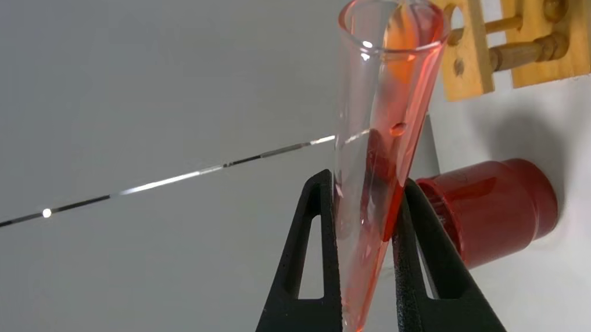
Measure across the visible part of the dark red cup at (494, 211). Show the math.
Actual size ≈ 7.3 cm
Opposite edges: (477, 164), (510, 253)
Apparent size = √((510 - 477)² + (253 - 164)²) = 95 px
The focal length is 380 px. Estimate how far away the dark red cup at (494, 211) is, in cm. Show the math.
Depth = focal length · actual size / apparent size = 380 · 7.3 / 95 = 29.2 cm
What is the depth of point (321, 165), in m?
0.421
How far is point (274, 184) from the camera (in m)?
0.412
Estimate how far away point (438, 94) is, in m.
0.405
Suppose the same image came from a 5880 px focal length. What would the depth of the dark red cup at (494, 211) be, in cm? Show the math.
Depth = focal length · actual size / apparent size = 5880 · 7.3 / 95 = 451.8 cm
